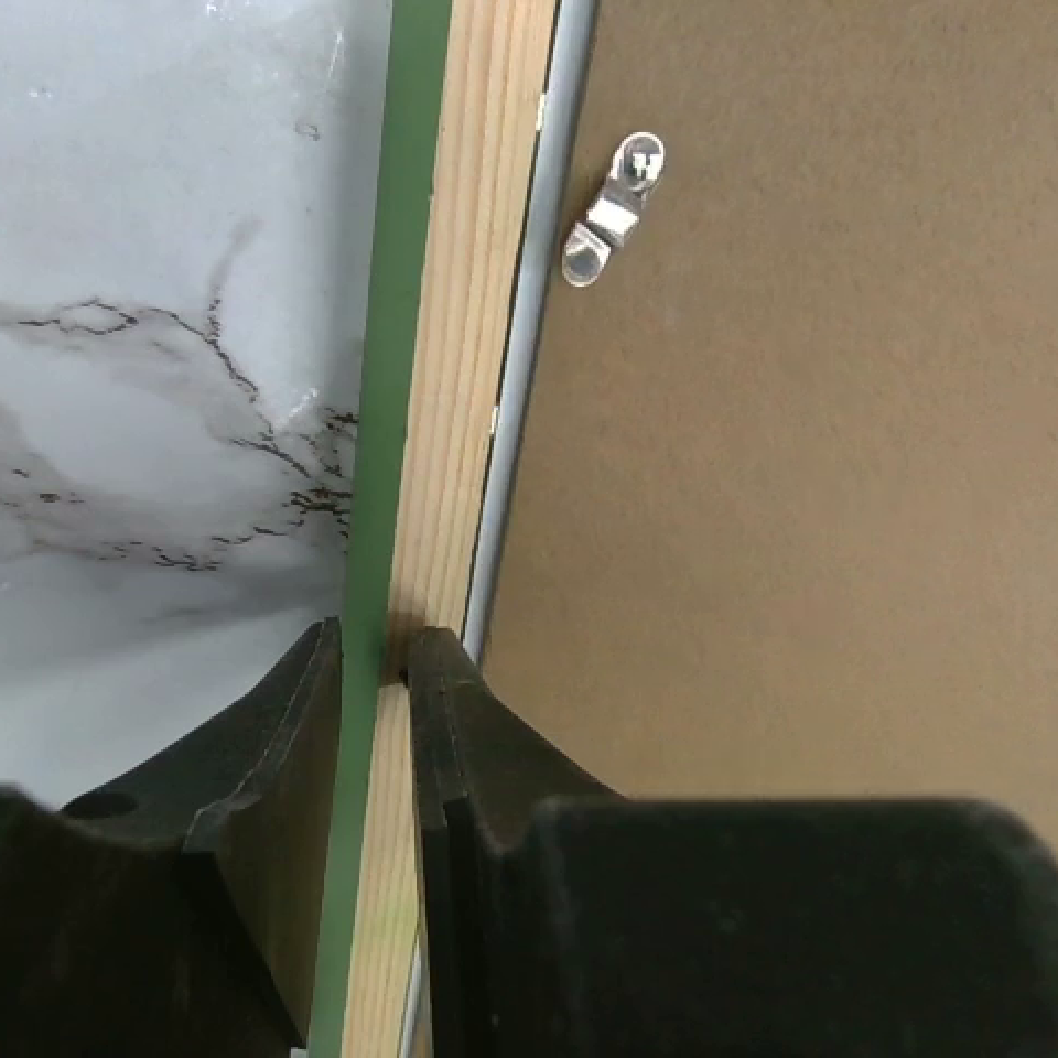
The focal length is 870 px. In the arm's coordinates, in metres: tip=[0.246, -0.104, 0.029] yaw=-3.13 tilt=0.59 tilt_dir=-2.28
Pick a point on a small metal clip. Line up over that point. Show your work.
Small metal clip: at (635, 170)
Going straight down, the gripper lands at: (366, 628)
Gap right in the image ≈ 0.055 m
Gap up in the image ≈ 0.075 m
Image right, in the arm's axes = (cos(yaw), sin(yaw)) = (cos(-3.13), sin(-3.13)) = (-1.000, -0.012)
Image up, in the arm's axes = (-sin(yaw), cos(yaw)) = (0.012, -1.000)
Move = gap right × image right + gap up × image up = 0.055 × (-1.000, -0.012) + 0.075 × (0.012, -1.000) = (-0.054, -0.076) m
New position = tip + move = (0.246, -0.104) + (-0.054, -0.076) = (0.192, -0.180) m
Distance to move = √((-0.054)² + (-0.076)²) = 0.093 m
Lined up already (within 0.02 m)? 0.093 ≥ 0.02, so no
